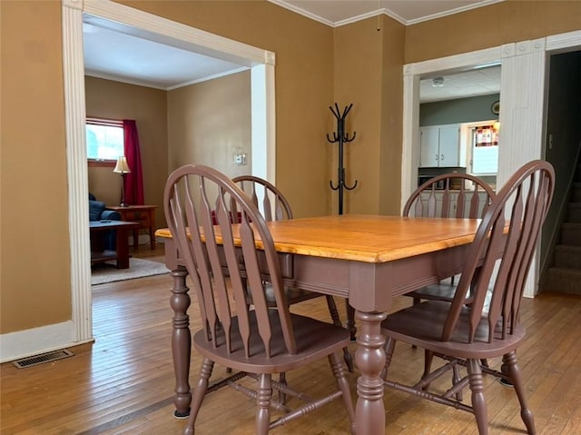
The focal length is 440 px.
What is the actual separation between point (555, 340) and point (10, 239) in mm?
3039

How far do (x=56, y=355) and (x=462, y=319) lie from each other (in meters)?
2.04

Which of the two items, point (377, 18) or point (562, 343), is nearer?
point (562, 343)

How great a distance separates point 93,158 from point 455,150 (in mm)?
6056

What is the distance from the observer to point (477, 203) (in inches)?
95.2

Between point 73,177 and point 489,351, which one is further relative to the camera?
point 73,177

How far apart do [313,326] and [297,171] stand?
2.56 meters

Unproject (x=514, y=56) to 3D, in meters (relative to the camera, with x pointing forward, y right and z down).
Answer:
(3.51, 1.79, -1.29)

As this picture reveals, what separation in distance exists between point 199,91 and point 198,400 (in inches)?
221

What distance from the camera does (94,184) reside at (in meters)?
6.18

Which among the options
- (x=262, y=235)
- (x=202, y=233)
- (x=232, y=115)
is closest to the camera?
(x=262, y=235)

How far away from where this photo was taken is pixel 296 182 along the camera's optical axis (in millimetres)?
3945

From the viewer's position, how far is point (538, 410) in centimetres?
175

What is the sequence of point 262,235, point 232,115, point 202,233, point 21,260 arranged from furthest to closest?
point 232,115 → point 21,260 → point 202,233 → point 262,235

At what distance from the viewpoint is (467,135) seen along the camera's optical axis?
26.2 feet

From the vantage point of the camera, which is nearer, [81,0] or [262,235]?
[262,235]

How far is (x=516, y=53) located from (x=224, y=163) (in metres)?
3.81

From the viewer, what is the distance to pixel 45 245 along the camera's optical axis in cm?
238

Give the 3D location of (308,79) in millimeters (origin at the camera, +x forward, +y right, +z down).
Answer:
(3955, 159, -1243)

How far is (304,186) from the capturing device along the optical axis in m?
4.03

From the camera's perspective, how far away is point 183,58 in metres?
5.27

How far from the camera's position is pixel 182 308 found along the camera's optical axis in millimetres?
1633

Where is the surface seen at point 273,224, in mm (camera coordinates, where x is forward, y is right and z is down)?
(1902, -73, 31)
